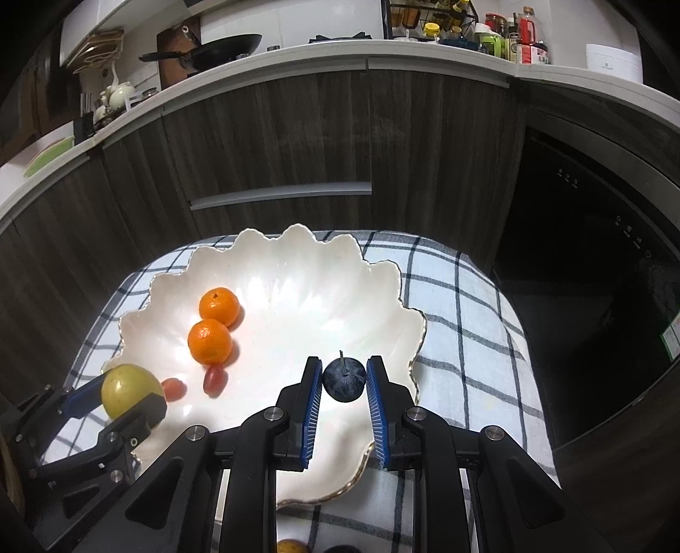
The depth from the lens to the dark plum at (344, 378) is 10.9 centimeters.
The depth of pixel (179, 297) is 25.6 centimeters.
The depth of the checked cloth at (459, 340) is 23.4 centimeters.
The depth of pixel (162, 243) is 83.5 centimeters.
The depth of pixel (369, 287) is 23.7 centimeters.
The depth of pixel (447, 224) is 71.5 centimeters.
